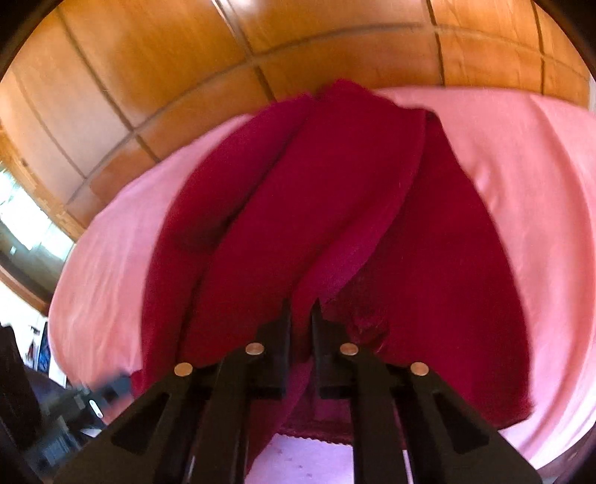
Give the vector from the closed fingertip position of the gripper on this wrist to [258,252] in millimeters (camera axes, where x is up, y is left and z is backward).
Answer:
(33, 22, -10)

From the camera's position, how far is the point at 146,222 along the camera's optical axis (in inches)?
11.75

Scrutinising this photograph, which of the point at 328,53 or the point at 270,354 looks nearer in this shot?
the point at 270,354

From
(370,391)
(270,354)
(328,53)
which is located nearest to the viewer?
(370,391)

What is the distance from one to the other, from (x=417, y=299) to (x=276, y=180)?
133mm

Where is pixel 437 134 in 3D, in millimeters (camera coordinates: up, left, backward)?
(119, -154, -189)

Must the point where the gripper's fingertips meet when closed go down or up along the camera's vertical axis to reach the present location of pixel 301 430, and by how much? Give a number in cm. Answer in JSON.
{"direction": "down", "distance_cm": 5.9}

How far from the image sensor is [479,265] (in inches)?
4.32

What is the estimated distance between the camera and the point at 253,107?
0.382m

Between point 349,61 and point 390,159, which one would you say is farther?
point 349,61

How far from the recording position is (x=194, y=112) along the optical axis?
1.262 feet

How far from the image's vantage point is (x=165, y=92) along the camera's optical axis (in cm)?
33.6

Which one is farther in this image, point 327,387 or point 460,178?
point 460,178

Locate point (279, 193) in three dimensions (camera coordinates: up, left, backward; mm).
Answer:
(39, 10, -166)

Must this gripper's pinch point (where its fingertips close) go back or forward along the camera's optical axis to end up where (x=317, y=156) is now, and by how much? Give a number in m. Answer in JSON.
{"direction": "forward", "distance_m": 0.054}

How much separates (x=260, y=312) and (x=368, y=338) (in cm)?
5.9

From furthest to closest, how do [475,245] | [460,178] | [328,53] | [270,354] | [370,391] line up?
[328,53], [460,178], [475,245], [270,354], [370,391]

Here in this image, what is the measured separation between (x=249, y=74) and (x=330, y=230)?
0.370 m

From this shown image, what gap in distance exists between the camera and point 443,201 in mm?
144

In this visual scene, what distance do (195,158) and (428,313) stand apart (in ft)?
1.277

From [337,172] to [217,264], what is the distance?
0.110 metres

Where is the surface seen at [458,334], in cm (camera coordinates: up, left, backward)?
(-4.8, -8.9, -9.4)

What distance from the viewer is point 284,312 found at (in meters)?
0.100

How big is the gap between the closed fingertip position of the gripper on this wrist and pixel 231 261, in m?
0.049

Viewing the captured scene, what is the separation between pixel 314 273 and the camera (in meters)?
0.116

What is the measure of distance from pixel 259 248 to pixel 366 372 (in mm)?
98

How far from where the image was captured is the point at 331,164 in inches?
6.85
